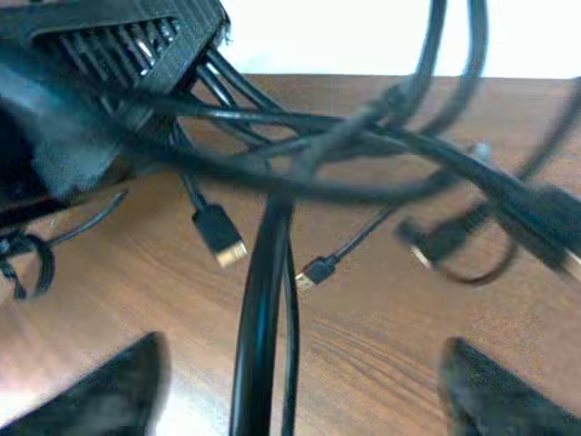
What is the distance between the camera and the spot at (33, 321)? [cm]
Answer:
The spot at (33, 321) sits 76.9 cm from the camera.
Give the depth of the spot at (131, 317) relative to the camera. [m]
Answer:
Along the camera's viewing axis, the spot at (131, 317) is 0.635 m out.
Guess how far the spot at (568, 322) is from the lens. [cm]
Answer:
The distance between the lens and the spot at (568, 322) is 34.2 cm.
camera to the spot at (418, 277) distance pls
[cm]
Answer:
The distance between the lens and the spot at (418, 277) is 43.3 cm.
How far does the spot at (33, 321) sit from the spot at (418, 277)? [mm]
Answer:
The Euclidean distance from the spot at (418, 277) to the spot at (33, 321) measures 729 mm.
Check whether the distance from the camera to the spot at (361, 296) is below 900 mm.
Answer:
Yep
